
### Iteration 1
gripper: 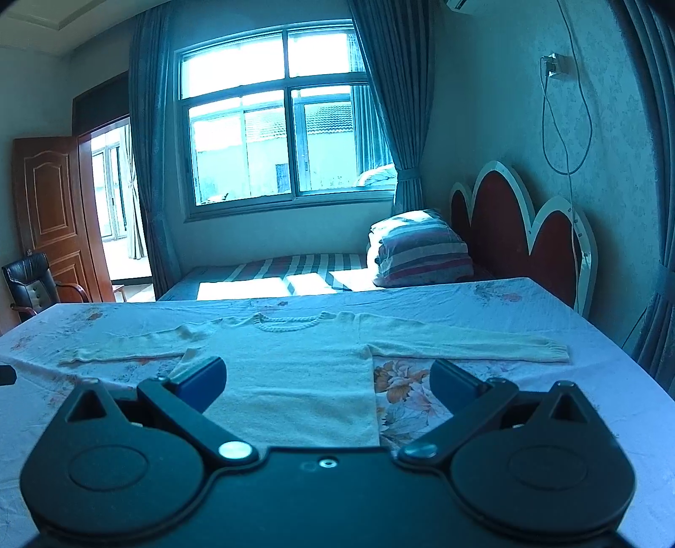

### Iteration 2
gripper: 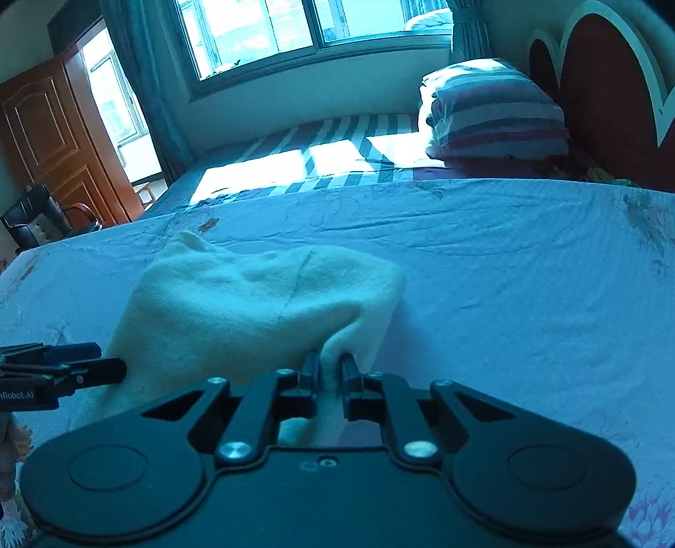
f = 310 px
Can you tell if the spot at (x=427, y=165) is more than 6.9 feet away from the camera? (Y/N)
N.

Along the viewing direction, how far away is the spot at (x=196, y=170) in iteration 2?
4.9 feet.

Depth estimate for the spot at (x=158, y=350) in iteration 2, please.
0.5 feet.

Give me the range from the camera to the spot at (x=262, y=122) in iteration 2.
5.3 feet.

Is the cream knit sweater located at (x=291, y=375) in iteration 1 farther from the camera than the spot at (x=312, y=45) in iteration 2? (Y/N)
N.

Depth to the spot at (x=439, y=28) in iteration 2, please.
4.1 feet.

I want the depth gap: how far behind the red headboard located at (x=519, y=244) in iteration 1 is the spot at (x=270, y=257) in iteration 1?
3.4 feet.

